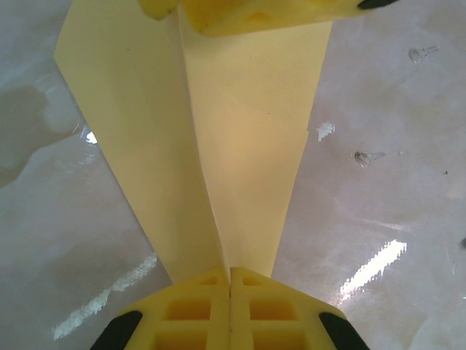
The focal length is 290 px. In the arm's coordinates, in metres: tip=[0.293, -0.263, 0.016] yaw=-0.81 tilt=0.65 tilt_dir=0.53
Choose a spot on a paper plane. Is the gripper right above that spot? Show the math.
Paper plane: at (244, 146)
Going straight down, the gripper lands at: (228, 280)
Error right in the image: about 0.005 m
Error up in the image: about 0.048 m
Image right, in the arm's axes = (cos(yaw), sin(yaw)) = (cos(-0.81), sin(-0.81)) = (0.689, -0.724)
Image up, in the arm's axes = (-sin(yaw), cos(yaw)) = (0.724, 0.689)
Move = error right * image right + error up * image up = 0.005 * (0.689, -0.724) + 0.048 * (0.724, 0.689) = (0.038, 0.029) m
Goal = tip + move = (0.293, -0.263) + (0.038, 0.029) = (0.331, -0.234) m
Length of the move = sqrt(0.038^2 + 0.029^2) = 0.048 m
Lined up (within 0.02 m)? 0.048 >= 0.02, so no
